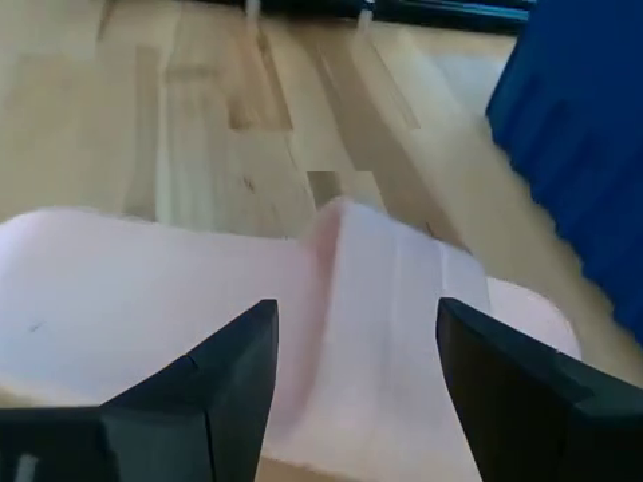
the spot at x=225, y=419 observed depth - 6 centimetres.
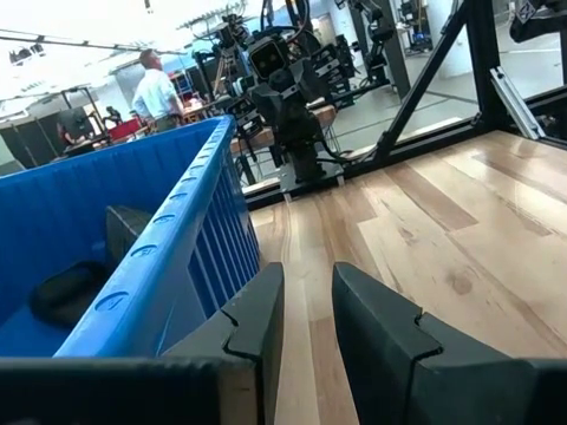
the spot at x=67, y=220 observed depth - 57 centimetres.
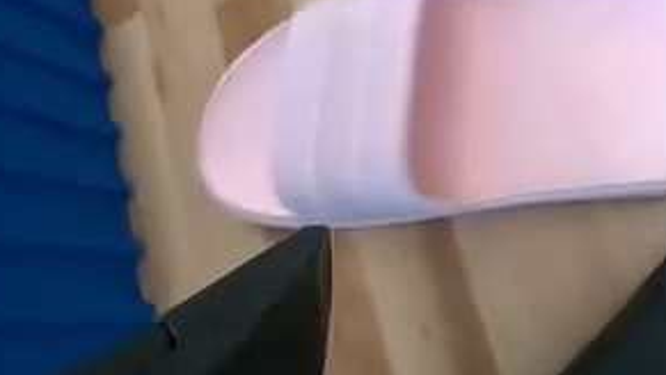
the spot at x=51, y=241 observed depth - 34 centimetres.
